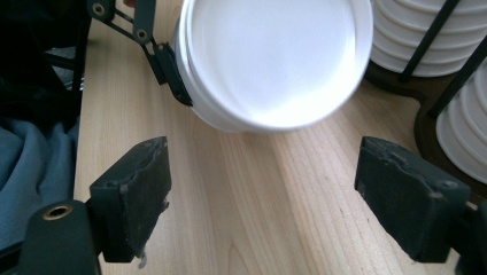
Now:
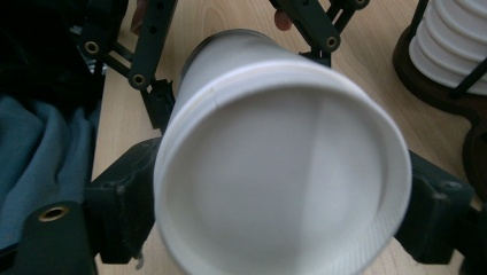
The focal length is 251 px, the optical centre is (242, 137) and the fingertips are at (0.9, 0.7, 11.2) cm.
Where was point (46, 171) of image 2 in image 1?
[27, 183]
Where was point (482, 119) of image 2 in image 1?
[428, 98]
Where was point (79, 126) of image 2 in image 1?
[59, 140]
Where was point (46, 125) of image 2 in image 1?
[24, 141]
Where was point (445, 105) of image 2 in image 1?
[396, 89]
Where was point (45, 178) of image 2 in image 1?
[26, 189]
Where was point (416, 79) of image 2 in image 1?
[373, 70]
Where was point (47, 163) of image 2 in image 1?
[28, 175]
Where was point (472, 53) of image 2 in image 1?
[410, 40]
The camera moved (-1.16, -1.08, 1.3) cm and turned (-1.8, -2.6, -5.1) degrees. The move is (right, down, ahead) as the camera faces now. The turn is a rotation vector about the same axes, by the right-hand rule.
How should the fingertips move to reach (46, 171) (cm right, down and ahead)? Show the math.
In image 1: (27, 183)
Lens distortion: small
With the camera's turn undone = (27, 183) rotated by (1.8, 2.6, 5.1) degrees = (44, 155)
Shift in y = 155 - 171 = -16 px
Pixels from centre = 155 - 137 = 18 px
Depth = (focal length · move down - pixels from centre · move ahead) / shift = (251 · (-1.08) - 18 · 1.3) / (-16) = (-271.08 - 23.4) / (-16) = -294.48 / (-16) = 18.4 cm
Right of the camera ≈ -14.6 cm
Down from the camera ≈ 2.5 cm
From the fingertips = (right, down, depth) - fingertips = (-14.6, 2.5, 18.4) - (0.9, 0.7, 11.2) = (-15.5, 1.8, 7.2) cm
Between the fingers? no
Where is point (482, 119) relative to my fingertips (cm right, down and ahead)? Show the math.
In image 1: (428, 98)
Lens distortion: small
With the camera's turn undone = (428, 98) rotated by (1.8, 2.6, 5.1) degrees = (450, 106)
Shift in x = 450 - 482 = -32 px
Pixels from centre = 450 - 242 = 208 px
Depth = (focal length · move right - pixels from centre · move ahead) / shift = (251 · (-1.16) - 208 · 1.3) / (-32) = (-291.16 - 270.4) / (-32) = -561.56 / (-32) = 17.5 cm
Right of the camera ≈ 16.9 cm
Down from the camera ≈ -1.2 cm
From the fingertips = (right, down, depth) - fingertips = (16.9, -1.2, 17.5) - (0.9, 0.7, 11.2) = (16.0, -1.9, 6.3) cm
Between the fingers? no
